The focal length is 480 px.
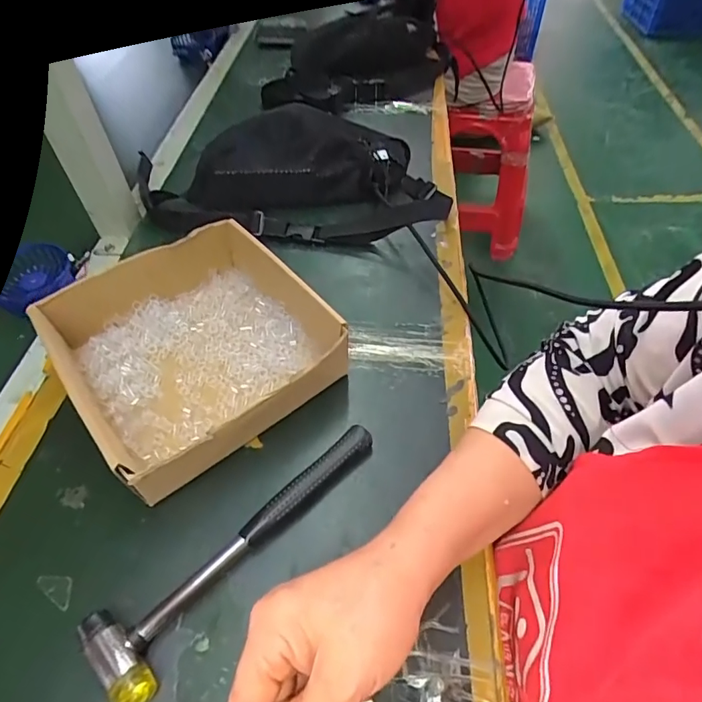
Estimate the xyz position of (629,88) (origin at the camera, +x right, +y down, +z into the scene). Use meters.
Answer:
(1.265, -1.192, 2.169)

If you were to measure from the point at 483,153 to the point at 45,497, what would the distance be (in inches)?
56.04

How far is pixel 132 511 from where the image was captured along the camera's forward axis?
36.5 cm

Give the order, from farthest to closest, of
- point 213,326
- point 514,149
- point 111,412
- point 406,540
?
point 514,149
point 213,326
point 111,412
point 406,540

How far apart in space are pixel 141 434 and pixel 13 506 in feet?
0.336

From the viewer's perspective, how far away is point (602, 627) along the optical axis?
8.84 inches

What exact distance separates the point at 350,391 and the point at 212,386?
0.125 meters

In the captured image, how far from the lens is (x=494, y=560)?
0.351 m

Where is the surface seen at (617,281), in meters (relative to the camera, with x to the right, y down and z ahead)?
(0.929, -0.242, 1.663)

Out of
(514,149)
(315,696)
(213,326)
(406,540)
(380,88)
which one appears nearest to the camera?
(315,696)

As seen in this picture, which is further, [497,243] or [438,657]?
[497,243]

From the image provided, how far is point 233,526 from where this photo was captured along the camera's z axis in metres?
0.361

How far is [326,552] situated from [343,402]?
128 mm

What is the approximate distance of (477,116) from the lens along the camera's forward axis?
112.9cm

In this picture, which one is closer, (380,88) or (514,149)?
(380,88)

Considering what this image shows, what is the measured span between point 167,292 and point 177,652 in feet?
1.050

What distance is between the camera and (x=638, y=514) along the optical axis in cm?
23.7

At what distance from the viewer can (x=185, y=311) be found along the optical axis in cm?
47.3

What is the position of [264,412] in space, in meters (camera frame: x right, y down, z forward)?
(-0.067, 0.047, 0.366)

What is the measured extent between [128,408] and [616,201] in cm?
181.0

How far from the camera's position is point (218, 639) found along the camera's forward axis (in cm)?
31.7

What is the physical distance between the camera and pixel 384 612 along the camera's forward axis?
9.30 inches

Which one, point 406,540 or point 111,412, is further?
point 111,412
